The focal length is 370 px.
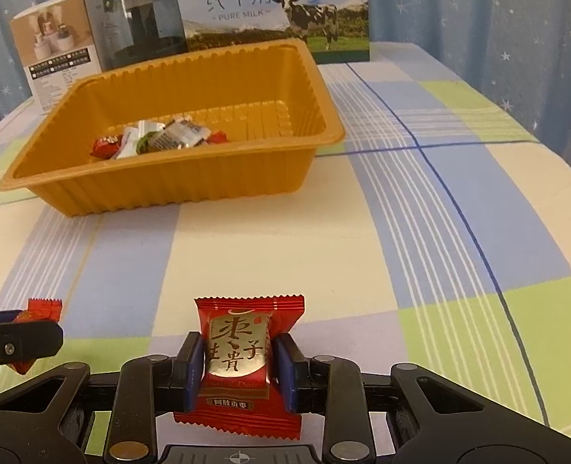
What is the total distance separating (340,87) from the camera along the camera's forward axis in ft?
1.509

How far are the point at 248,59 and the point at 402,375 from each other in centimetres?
37.8

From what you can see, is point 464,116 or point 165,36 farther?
point 165,36

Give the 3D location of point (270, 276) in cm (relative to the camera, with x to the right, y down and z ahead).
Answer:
(-0.9, 2.8, 24.1)

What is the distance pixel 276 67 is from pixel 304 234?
0.220m

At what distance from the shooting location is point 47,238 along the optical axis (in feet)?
0.930

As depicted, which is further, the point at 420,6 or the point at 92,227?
the point at 420,6

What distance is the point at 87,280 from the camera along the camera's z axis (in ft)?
0.804

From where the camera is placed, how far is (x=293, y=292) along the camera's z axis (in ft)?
0.754

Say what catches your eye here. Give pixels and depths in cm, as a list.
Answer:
- red date sweet (240,347): 12.9 cm

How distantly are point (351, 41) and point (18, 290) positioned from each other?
0.537 meters

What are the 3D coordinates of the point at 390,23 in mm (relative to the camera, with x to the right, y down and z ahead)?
(223, -418, 661)

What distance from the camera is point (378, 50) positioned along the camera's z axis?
592 mm

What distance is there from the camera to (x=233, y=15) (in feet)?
1.568

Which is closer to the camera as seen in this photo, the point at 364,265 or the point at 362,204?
the point at 364,265

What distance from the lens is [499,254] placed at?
0.240m

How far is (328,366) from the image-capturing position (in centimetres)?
9.4

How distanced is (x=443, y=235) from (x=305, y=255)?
0.103 metres
